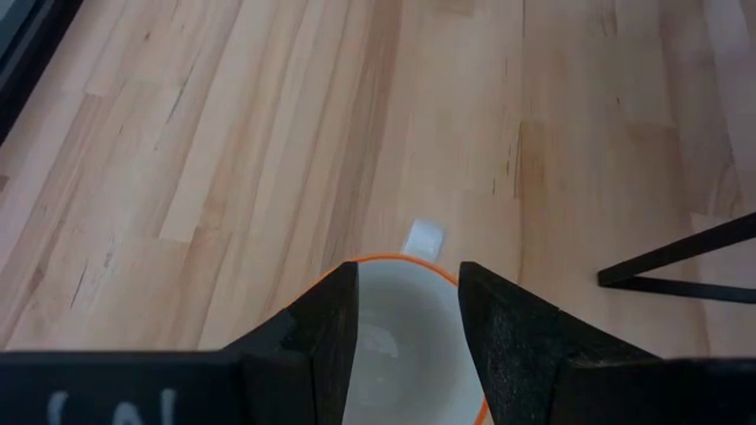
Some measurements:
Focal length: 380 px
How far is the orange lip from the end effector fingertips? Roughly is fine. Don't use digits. six centimetres
